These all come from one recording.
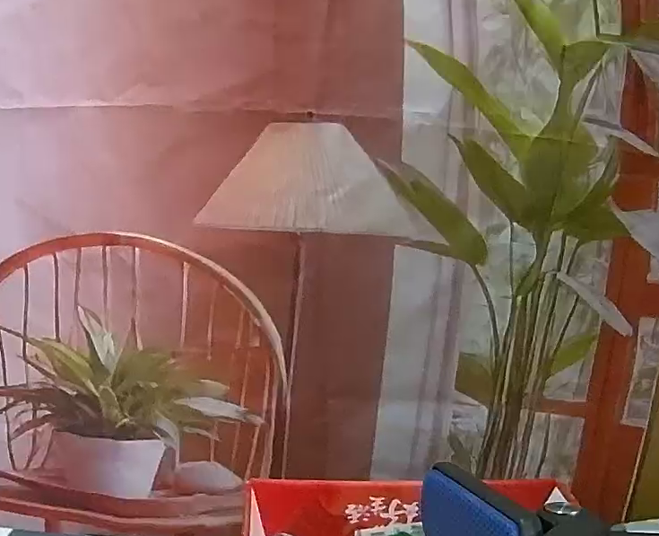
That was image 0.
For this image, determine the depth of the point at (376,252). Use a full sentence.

The point at (376,252) sits 72.9 centimetres from the camera.

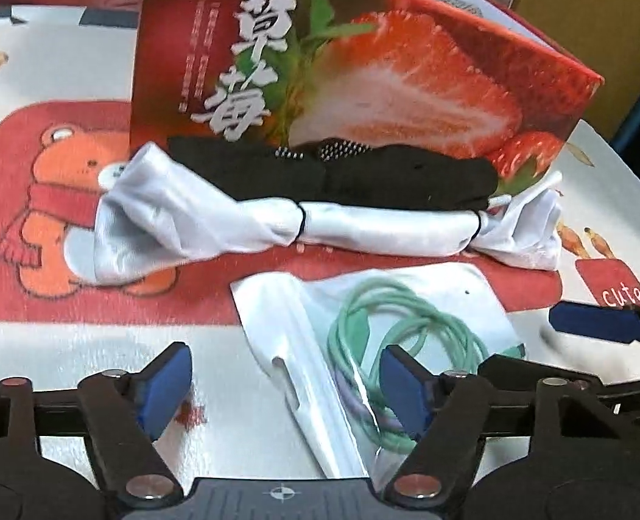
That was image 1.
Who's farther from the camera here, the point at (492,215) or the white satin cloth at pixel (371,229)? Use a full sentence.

Between the point at (492,215) and the white satin cloth at pixel (371,229), the more distant from the lens is the point at (492,215).

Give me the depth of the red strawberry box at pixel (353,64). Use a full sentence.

The z-distance from the camera to the red strawberry box at pixel (353,64) is 21.7 centimetres.

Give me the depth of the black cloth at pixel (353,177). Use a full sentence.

The range from the camera to the black cloth at pixel (353,177) is 23.5 centimetres.

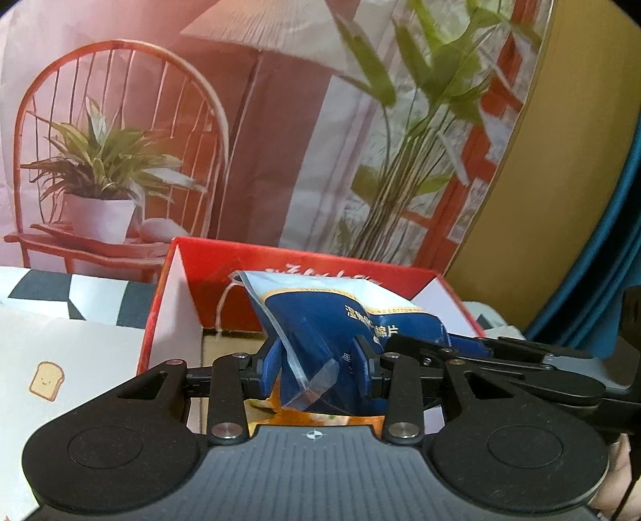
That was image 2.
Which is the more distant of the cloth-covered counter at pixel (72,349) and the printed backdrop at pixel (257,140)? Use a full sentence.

Out of the cloth-covered counter at pixel (72,349) and the printed backdrop at pixel (257,140), the one further from the camera is the printed backdrop.

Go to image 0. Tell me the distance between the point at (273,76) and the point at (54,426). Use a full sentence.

Going straight from the point at (273,76) to the point at (54,426) covers 47.5 centimetres.

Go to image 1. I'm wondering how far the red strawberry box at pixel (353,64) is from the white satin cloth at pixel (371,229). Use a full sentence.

The direct distance between the white satin cloth at pixel (371,229) and the red strawberry box at pixel (353,64) works out to 8.5 centimetres.

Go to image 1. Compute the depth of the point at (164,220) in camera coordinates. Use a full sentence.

The point at (164,220) appears at a camera distance of 16.4 centimetres.

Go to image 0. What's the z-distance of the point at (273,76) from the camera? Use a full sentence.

From the look of it, the point at (273,76) is 67.6 centimetres from the camera.

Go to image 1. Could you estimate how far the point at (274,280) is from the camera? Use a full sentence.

Seen from the camera, the point at (274,280) lies at a depth of 20.3 centimetres.

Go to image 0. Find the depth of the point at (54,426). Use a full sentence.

The point at (54,426) lies at roughly 73.1 centimetres from the camera.

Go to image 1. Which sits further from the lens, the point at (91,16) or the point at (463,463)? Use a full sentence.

Given the point at (463,463) and the point at (91,16), the farther one from the lens is the point at (91,16).

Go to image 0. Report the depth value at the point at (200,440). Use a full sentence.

The distance from the camera to the point at (200,440) is 75.5 centimetres.

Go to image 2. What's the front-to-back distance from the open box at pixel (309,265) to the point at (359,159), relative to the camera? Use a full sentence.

Subtracting the depth of the open box at pixel (309,265) from that of the point at (359,159) gives 15.5 centimetres.

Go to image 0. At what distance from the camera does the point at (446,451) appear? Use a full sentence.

From the look of it, the point at (446,451) is 79.2 centimetres from the camera.

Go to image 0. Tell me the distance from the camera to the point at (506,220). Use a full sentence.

Along the camera's viewing axis, the point at (506,220) is 73.8 centimetres out.

